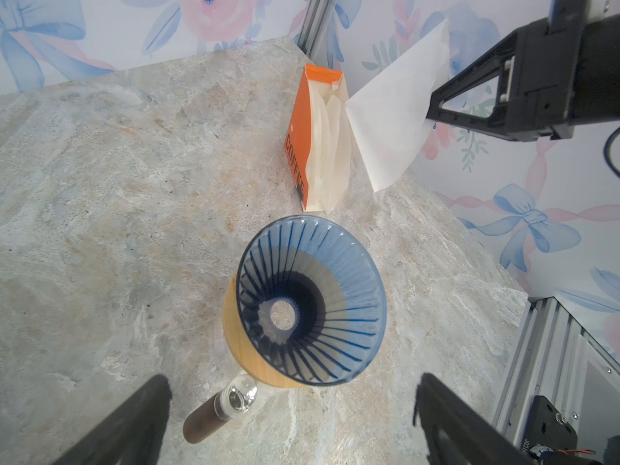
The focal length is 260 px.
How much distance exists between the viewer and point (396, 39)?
0.519m

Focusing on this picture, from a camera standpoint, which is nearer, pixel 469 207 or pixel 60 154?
pixel 60 154

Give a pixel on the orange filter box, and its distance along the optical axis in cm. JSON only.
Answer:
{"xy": [314, 141], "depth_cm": 33.7}

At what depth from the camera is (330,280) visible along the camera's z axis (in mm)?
203

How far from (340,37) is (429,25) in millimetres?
192

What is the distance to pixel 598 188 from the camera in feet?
1.414

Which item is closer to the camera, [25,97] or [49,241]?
[49,241]

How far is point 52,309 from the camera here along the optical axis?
235 millimetres

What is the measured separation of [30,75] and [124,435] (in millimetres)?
454

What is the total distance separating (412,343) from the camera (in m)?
0.373

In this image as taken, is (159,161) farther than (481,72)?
Yes

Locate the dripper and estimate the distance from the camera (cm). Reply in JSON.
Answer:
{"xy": [310, 302], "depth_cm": 21.4}

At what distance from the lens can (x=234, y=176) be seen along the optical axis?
378 mm

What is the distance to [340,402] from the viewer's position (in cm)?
30.0

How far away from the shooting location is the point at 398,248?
1.446 ft

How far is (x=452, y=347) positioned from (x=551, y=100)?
33.4 centimetres

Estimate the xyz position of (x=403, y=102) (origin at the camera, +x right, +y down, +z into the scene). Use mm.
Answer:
(89, -116, 259)

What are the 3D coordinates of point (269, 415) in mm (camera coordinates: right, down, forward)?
(-43, 180, 268)

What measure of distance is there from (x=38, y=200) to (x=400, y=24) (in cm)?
61.5
